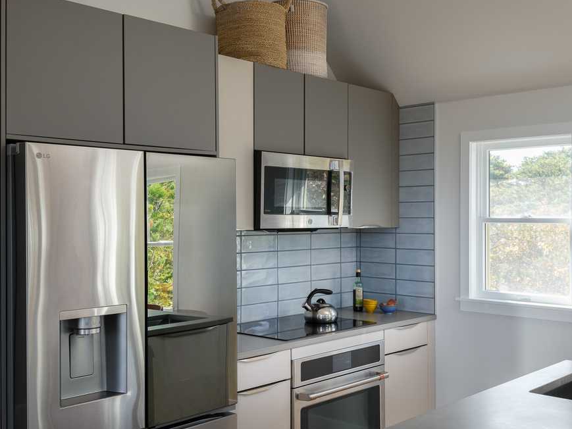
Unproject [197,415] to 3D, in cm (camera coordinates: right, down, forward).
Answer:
(-34, 77, 259)

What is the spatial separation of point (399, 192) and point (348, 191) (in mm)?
620

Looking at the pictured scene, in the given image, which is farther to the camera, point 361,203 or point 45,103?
point 361,203

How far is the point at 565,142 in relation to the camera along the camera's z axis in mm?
3533

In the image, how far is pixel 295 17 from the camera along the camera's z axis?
358 cm

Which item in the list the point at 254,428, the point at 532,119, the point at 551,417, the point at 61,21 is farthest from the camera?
the point at 532,119

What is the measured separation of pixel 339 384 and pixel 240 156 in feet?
4.06

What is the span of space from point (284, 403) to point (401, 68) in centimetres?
201

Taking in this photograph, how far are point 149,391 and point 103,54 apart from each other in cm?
119

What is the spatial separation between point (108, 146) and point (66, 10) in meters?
0.47

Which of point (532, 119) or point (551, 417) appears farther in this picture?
point (532, 119)

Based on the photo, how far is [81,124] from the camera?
92.8 inches

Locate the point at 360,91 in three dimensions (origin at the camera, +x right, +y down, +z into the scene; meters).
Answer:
(0.43, -0.70, 3.90)

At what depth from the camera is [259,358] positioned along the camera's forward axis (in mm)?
3027

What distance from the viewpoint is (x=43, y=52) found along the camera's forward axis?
226 cm

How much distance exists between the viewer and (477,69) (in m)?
3.67

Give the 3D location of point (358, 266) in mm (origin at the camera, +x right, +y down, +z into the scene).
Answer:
(477, 341, 4451)

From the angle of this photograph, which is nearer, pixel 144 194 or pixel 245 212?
pixel 144 194

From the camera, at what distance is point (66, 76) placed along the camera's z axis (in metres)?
2.32

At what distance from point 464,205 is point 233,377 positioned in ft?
6.13

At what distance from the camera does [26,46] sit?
7.29 ft

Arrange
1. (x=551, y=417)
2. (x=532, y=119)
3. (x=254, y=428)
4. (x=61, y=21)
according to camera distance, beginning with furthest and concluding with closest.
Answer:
(x=532, y=119), (x=254, y=428), (x=61, y=21), (x=551, y=417)

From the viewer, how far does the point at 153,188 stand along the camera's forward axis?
2.44 m
